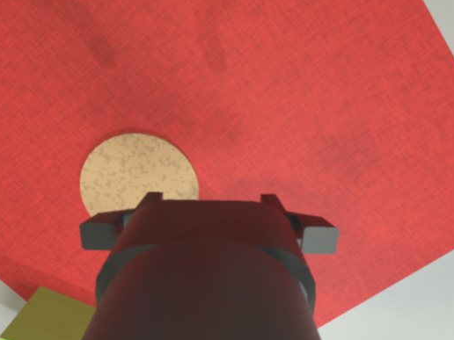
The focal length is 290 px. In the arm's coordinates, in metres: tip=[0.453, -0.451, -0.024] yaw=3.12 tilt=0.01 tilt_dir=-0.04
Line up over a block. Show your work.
Block: at (45, 327)
Going straight down, the gripper lands at: (214, 164)
Gap right in the image ≈ -0.141 m
Gap up in the image ≈ -0.140 m
Image right, in the arm's axes = (cos(yaw), sin(yaw)) = (cos(3.12), sin(3.12)) = (-1.000, 0.022)
Image up, in the arm's axes = (-sin(yaw), cos(yaw)) = (-0.022, -1.000)
Move = gap right · image right + gap up · image up = -0.141 · (-1.000, 0.022) + (-0.140) · (-0.022, -1.000) = (0.144, 0.137) m
New position = tip + move = (0.453, -0.451) + (0.144, 0.137) = (0.597, -0.314) m
Length of the move = √(0.144² + 0.137²) = 0.199 m
Already lined up (within 0.02 m)? 0.199 ≥ 0.02, so no
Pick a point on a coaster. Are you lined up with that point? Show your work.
Coaster: at (135, 173)
Going straight down, the gripper lands at: (214, 164)
Gap right in the image ≈ -0.066 m
Gap up in the image ≈ -0.008 m
Image right, in the arm's axes = (cos(yaw), sin(yaw)) = (cos(3.12), sin(3.12)) = (-1.000, 0.022)
Image up, in the arm's axes = (-sin(yaw), cos(yaw)) = (-0.022, -1.000)
Move = gap right · image right + gap up · image up = -0.066 · (-1.000, 0.022) + (-0.008) · (-0.022, -1.000) = (0.066, 0.007) m
New position = tip + move = (0.453, -0.451) + (0.066, 0.007) = (0.519, -0.444) m
Length of the move = √(0.066² + 0.007²) = 0.066 m
Lined up (within 0.02 m)? 0.066 ≥ 0.02, so no
